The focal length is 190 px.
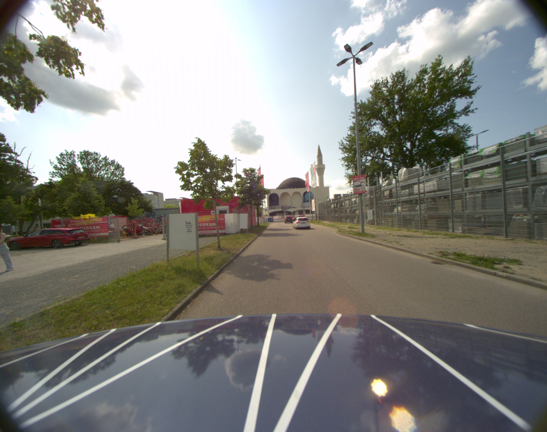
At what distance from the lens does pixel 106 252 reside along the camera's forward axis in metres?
11.7

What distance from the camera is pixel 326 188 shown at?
71.7 meters

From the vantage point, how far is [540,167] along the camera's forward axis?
7779 millimetres

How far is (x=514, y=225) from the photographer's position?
8.52 m

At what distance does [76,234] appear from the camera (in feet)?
47.5

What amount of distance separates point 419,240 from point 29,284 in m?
15.6

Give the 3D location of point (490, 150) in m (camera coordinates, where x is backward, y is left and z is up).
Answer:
(-9.47, -10.65, 3.34)

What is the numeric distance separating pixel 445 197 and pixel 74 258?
20.8 metres

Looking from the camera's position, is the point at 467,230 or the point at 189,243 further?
the point at 467,230

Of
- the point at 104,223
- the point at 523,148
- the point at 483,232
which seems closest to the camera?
the point at 523,148

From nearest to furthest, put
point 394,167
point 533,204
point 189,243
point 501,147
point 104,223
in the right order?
point 189,243 < point 533,204 < point 501,147 < point 104,223 < point 394,167

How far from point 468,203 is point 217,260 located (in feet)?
42.7

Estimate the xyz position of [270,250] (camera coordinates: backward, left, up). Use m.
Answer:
(-9.69, 0.22, -1.62)

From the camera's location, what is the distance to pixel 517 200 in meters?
8.23

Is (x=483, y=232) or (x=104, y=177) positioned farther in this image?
(x=104, y=177)

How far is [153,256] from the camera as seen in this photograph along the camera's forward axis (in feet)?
29.2

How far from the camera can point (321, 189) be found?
71.4m

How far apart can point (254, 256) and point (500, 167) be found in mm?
11530

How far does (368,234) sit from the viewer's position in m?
13.9

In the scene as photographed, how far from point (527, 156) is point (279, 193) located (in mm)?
64710

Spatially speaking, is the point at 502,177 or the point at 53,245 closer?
the point at 502,177

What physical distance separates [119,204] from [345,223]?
49626mm

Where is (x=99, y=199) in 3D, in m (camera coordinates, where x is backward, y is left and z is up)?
(-21.09, 19.19, 2.03)
